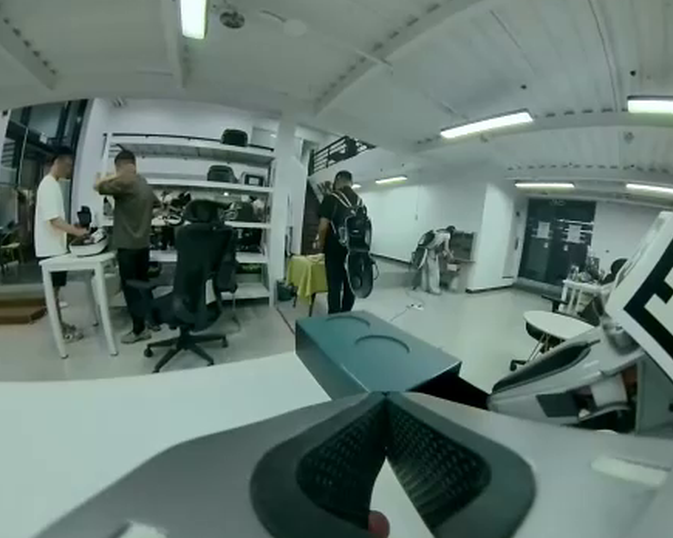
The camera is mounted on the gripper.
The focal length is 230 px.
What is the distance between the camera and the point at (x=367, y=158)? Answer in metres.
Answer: It's about 5.633 m away.
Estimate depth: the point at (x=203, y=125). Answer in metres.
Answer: About 6.092 m from the camera.
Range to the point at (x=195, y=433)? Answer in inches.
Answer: 8.9 in.
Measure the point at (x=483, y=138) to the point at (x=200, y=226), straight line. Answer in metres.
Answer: 3.469 m or so.
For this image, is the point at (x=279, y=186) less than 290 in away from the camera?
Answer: Yes
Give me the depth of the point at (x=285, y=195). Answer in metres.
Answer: Roughly 3.146 m from the viewpoint.
